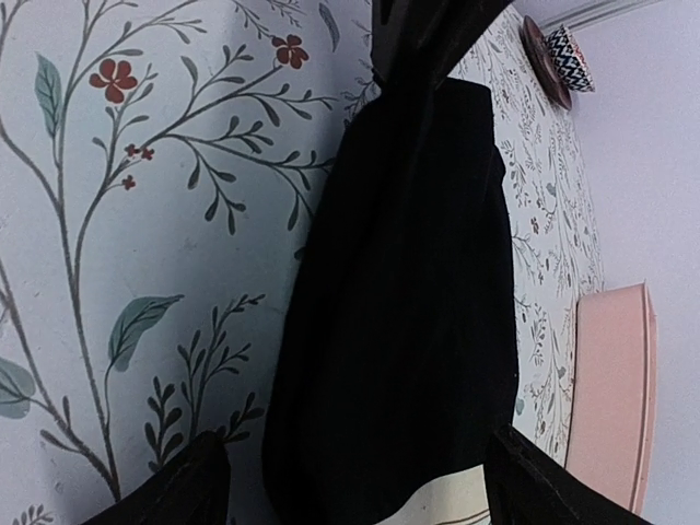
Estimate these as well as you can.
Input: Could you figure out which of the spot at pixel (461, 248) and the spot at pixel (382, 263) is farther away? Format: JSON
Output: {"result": "spot at pixel (461, 248)"}
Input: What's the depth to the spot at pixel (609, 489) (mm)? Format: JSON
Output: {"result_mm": 248}
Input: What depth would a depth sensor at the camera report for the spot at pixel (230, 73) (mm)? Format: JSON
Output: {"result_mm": 121}
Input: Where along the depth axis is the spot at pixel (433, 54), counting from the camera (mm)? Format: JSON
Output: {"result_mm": 81}
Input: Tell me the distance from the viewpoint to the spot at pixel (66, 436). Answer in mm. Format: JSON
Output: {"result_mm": 70}
